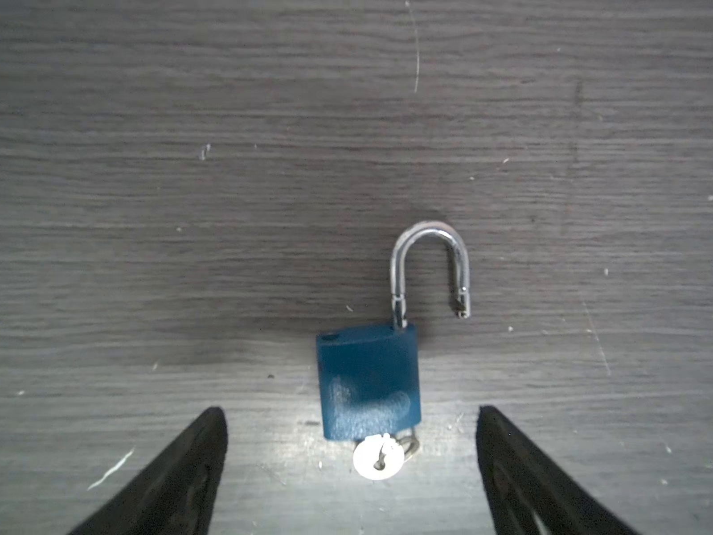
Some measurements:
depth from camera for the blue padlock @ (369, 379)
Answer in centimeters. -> The camera is 10.8 centimeters from the blue padlock @ (369, 379).
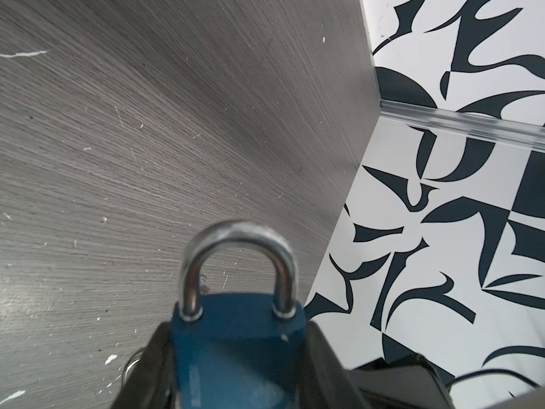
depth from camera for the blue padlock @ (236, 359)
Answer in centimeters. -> The camera is 8.4 centimeters from the blue padlock @ (236, 359).
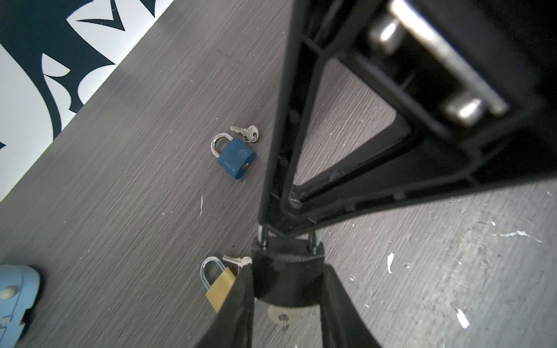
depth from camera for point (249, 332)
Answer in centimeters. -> The camera is 8.4 centimeters from point (249, 332).
